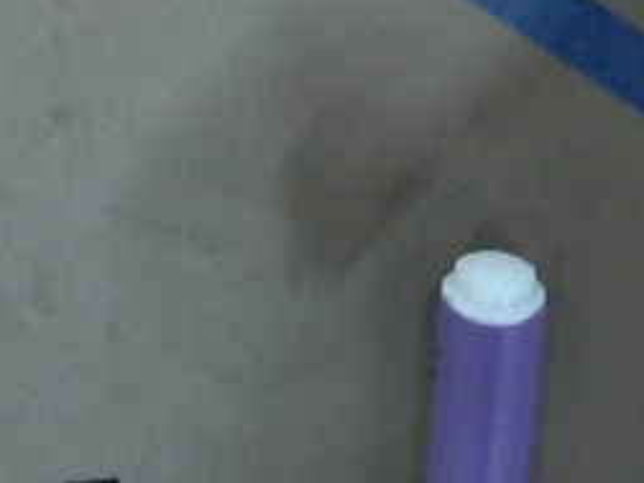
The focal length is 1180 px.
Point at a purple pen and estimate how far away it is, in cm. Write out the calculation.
Position in the image: (494, 300)
Edge pixels: (430, 468), (527, 474)
Size in pixels = √((527 − 430)² + (474 − 468)²) = 97 px
Actual size ≈ 1.5 cm
Depth = focal length × actual size / size in pixels = 1180 × 1.5 / 97 = 18.2 cm
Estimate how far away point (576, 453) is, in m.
0.191
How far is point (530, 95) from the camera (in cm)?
17.4
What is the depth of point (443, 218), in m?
0.181
